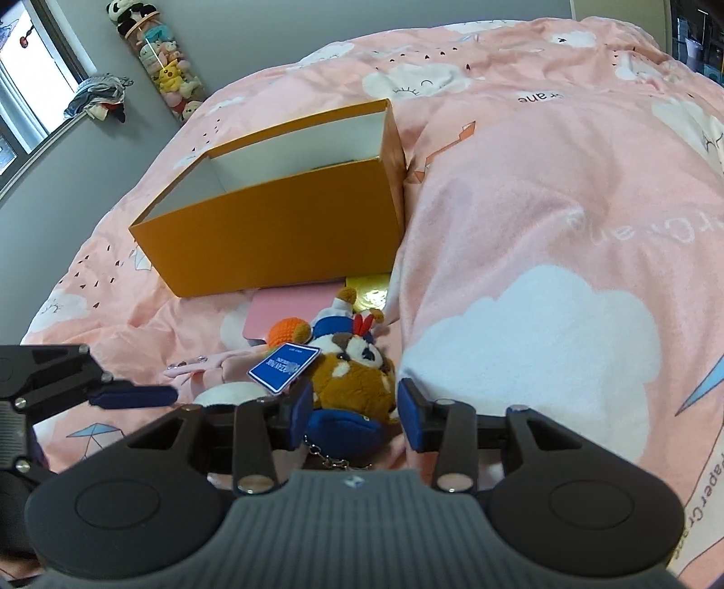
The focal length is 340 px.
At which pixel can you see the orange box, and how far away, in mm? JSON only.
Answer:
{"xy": [272, 227], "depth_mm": 282}

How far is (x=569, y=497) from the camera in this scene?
0.160 feet

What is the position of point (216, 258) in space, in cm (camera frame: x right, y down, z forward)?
(-15.5, -5.1, 31.8)

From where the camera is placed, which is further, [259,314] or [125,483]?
[259,314]

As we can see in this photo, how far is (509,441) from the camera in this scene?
7.8 cm

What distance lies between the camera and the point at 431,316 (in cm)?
17.9

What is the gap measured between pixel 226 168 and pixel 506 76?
0.46 meters

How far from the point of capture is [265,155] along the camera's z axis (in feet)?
1.23

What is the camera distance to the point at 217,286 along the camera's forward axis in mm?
346

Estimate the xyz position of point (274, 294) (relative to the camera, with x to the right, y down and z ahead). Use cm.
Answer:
(-9.4, -1.4, 33.1)

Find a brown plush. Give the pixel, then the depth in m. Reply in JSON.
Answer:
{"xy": [358, 376], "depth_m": 0.189}

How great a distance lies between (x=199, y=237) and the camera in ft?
0.98

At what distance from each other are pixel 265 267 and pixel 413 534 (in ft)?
0.99

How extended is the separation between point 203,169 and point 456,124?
336mm

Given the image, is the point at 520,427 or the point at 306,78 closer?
the point at 520,427

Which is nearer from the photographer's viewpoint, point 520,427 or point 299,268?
point 520,427

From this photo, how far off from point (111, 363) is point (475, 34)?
0.95 metres

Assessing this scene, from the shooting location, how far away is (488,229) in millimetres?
169

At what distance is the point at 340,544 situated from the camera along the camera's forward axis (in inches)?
1.68
